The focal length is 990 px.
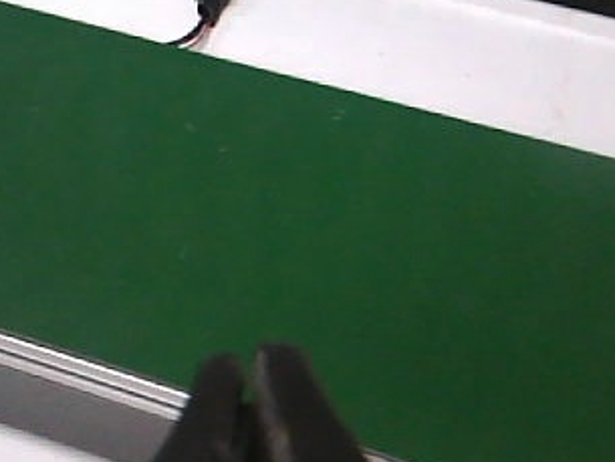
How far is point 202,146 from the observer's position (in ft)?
1.24

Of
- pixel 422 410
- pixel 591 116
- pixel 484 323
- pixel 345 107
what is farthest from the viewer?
pixel 591 116

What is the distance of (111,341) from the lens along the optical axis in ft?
1.07

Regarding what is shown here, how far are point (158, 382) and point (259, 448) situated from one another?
0.762 feet

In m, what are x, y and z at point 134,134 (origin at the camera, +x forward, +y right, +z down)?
(0.380, -0.067, -0.037)

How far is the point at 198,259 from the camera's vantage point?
0.35 m

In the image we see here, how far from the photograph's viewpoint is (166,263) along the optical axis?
0.35 m

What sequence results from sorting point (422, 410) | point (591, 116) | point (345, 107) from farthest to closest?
point (591, 116) > point (345, 107) > point (422, 410)

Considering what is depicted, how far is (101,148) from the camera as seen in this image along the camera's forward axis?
1.228 feet

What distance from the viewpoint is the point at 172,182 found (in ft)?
1.20

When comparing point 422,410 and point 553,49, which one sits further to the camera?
point 553,49

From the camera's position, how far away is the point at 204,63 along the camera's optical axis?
405mm

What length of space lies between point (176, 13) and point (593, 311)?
0.28m

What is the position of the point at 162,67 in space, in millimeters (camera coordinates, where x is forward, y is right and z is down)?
(401, -60, -67)

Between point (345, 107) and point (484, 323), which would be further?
point (345, 107)

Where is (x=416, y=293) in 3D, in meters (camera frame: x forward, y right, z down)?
(0.347, 0.037, 0.021)

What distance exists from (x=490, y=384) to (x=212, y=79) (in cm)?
16.3

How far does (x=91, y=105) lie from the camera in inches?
15.21

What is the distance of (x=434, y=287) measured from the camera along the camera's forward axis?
1.145 ft

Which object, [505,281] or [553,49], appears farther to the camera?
[553,49]

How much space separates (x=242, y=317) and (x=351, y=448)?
0.25m

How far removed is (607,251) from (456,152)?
6.5 cm

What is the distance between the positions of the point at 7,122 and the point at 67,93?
0.03 m
